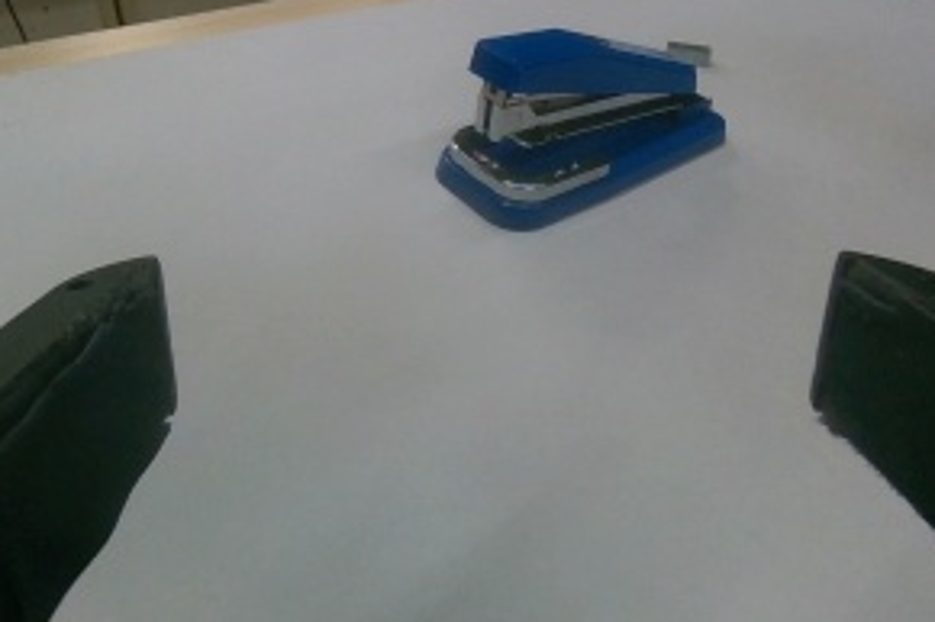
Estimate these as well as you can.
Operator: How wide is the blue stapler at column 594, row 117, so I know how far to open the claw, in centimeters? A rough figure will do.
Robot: roughly 7 cm
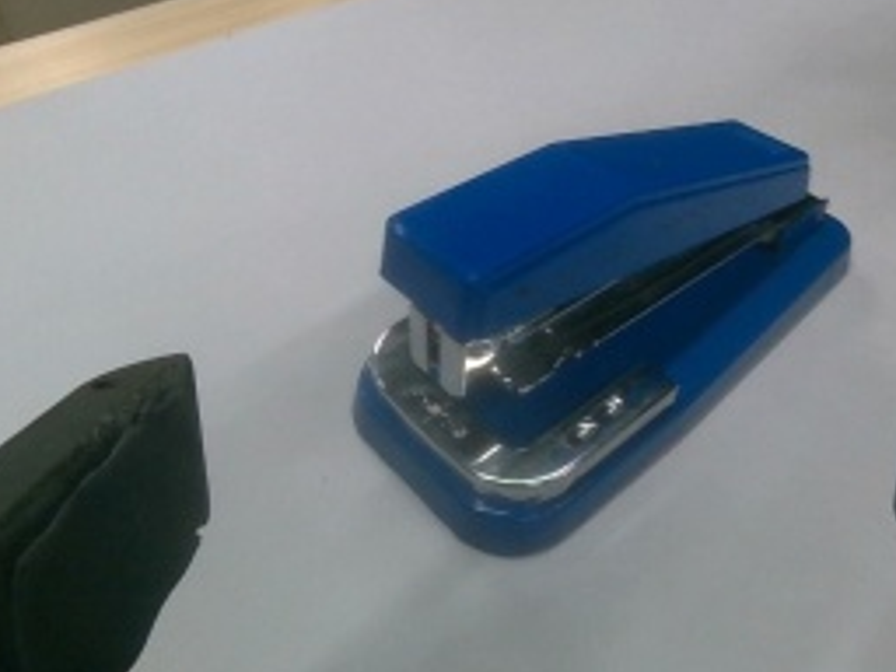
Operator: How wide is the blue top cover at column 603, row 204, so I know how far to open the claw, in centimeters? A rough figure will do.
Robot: roughly 3 cm
